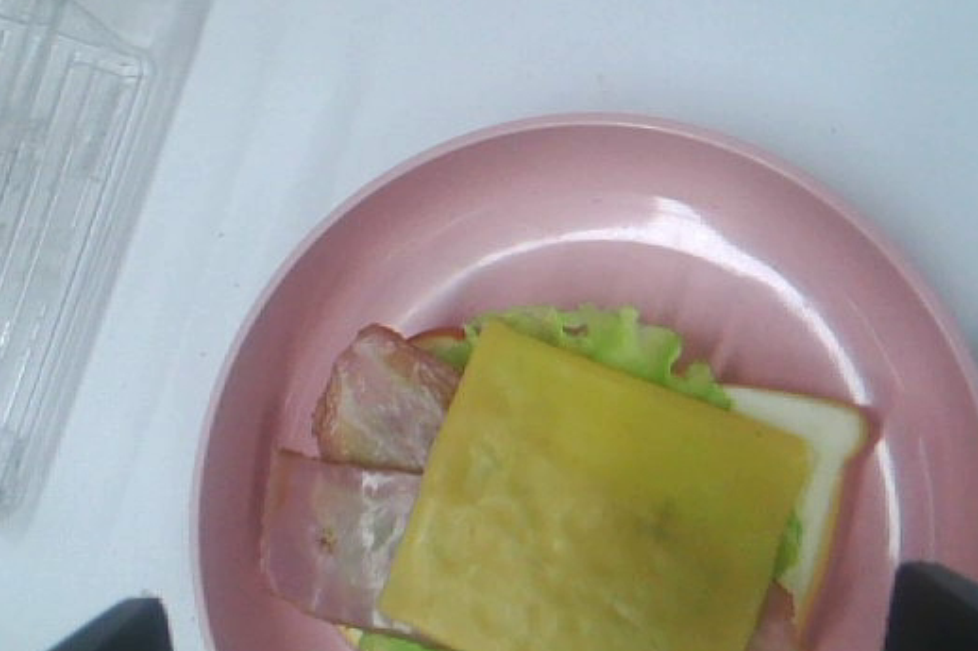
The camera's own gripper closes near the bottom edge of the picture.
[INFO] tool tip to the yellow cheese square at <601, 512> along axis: 3.7 inches
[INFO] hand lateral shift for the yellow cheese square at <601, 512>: 0.9 inches right
